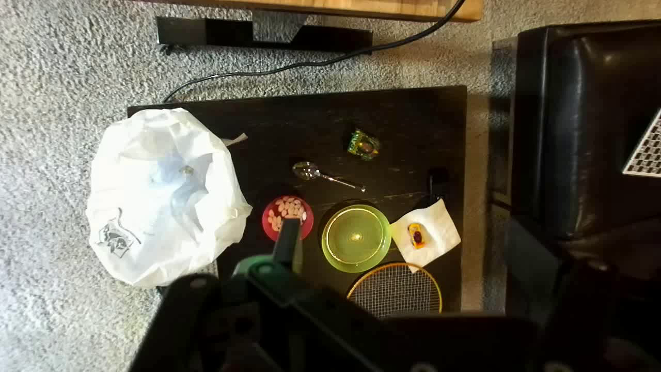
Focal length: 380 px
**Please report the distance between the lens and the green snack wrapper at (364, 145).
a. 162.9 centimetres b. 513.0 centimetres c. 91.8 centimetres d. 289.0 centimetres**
c

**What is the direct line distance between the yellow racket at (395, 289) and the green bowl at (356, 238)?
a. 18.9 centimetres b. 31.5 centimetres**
a

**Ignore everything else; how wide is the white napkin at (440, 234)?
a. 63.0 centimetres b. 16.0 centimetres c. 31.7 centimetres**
b

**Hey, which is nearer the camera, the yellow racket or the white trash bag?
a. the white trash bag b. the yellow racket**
a

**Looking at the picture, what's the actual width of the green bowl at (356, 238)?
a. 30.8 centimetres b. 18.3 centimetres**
b

